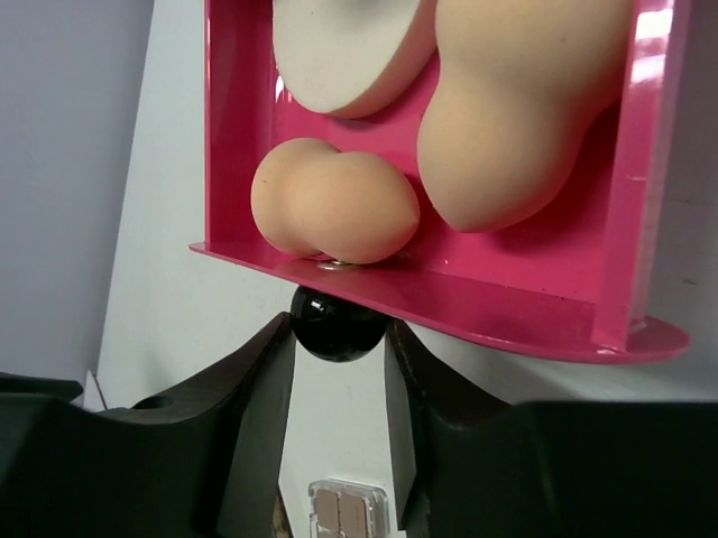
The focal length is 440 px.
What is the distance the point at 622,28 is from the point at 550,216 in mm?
48

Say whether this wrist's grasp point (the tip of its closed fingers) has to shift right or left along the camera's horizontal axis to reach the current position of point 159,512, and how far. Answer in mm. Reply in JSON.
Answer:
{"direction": "left", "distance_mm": 19}

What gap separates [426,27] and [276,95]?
9.7cm

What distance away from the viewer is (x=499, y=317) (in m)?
0.094

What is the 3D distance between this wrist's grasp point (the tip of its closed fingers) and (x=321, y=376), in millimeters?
122

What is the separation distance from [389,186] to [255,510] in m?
0.088

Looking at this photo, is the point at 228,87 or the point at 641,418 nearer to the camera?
the point at 641,418

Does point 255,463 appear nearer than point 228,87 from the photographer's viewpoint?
Yes

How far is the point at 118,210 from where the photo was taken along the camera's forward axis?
78.7 cm

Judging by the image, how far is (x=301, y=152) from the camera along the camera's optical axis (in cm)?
14.1

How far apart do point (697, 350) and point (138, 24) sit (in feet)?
2.950

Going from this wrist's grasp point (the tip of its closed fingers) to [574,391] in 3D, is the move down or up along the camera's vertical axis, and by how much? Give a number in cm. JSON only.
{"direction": "down", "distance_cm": 2.3}

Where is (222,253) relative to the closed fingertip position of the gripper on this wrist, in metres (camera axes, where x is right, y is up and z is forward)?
(-0.049, 0.025, 0.027)

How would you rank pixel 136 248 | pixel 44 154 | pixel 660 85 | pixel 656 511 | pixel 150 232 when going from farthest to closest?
pixel 44 154, pixel 136 248, pixel 150 232, pixel 660 85, pixel 656 511

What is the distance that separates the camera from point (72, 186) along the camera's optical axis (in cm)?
73.8

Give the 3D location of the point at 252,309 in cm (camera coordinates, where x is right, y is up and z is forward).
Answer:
(-8.2, -2.6, 33.8)

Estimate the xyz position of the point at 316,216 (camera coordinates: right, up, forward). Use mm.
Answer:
(-12, 17, 126)

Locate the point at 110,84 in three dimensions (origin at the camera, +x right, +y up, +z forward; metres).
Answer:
(-0.422, 0.324, 0.737)

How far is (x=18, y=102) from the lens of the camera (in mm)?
672

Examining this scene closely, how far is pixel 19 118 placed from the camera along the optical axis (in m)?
0.678

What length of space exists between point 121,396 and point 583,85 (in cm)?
70.4

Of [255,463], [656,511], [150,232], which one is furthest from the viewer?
[150,232]

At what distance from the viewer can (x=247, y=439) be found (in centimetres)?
8.5

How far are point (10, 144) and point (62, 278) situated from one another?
0.227 m

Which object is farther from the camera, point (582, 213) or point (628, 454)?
point (582, 213)

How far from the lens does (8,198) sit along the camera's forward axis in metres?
0.691

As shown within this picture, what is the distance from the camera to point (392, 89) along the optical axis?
0.438 ft
